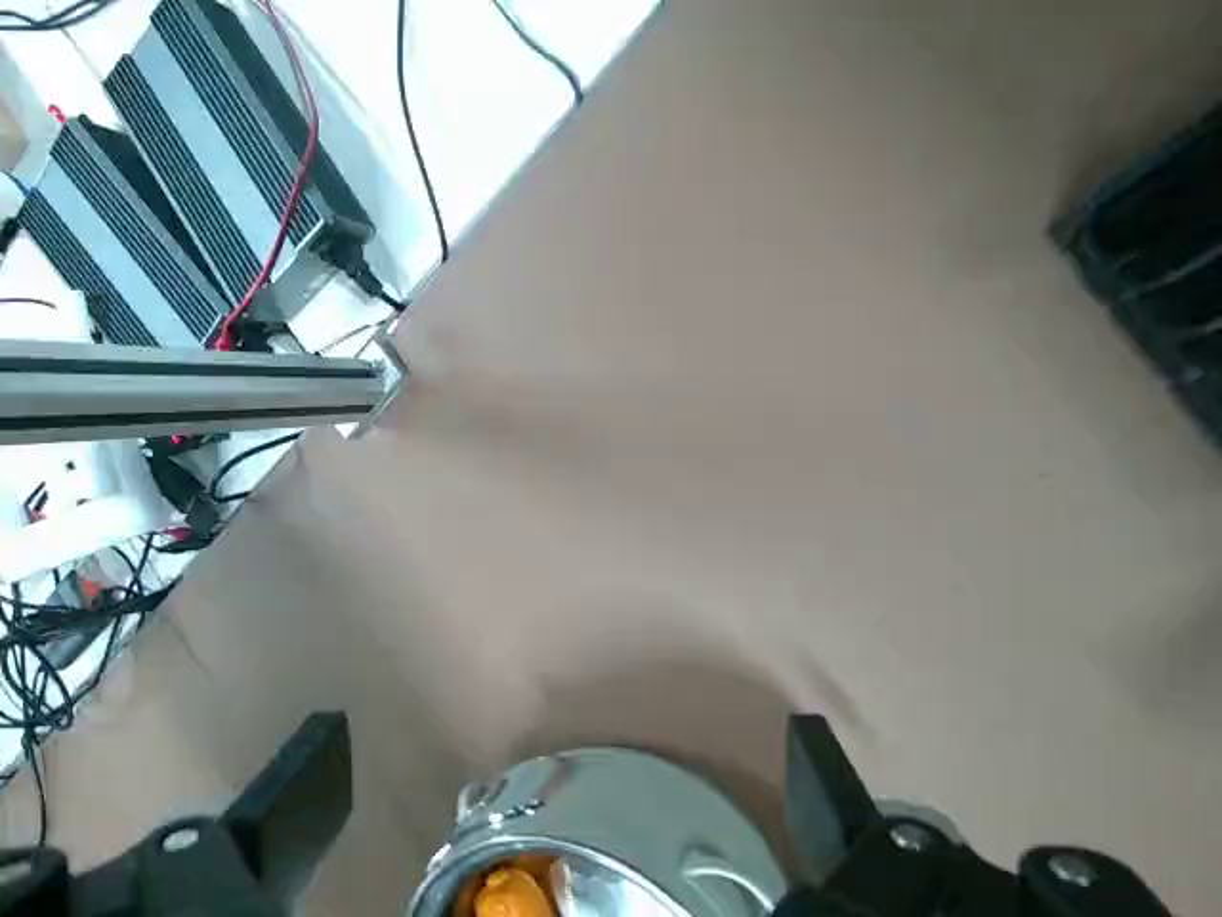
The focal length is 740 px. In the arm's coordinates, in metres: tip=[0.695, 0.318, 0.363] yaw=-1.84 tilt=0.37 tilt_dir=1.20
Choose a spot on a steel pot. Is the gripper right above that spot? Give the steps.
Steel pot: pixel (625, 816)
Where the gripper would land: (800, 503)
Gap right in the picture: about -0.091 m
Gap up in the picture: about -0.186 m
Picture right, in the arm's axes = (cos(yaw), sin(yaw)) = (cos(-1.84), sin(-1.84)) = (-0.266, -0.964)
Picture up, in the arm's axes = (-sin(yaw), cos(yaw)) = (0.964, -0.266)
Move = gap right * picture right + gap up * picture up = -0.091 * (-0.266, -0.964) + (-0.186) * (0.964, -0.266) = (-0.155, 0.137) m
Target = tip + move = (0.695, 0.318) + (-0.155, 0.137) = (0.540, 0.455) m
Length of the move = sqrt((-0.155)^2 + 0.137^2) = 0.207 m
Lined up (within 0.02 m)? 0.207 >= 0.02, so no
